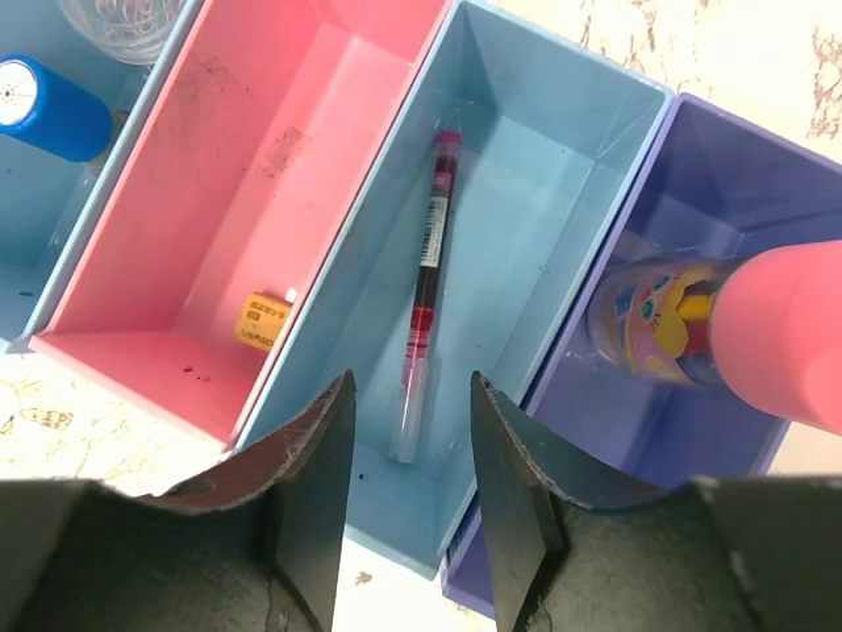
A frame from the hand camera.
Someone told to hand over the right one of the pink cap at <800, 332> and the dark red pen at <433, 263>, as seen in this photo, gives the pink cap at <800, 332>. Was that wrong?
no
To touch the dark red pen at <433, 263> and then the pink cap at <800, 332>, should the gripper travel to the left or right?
right
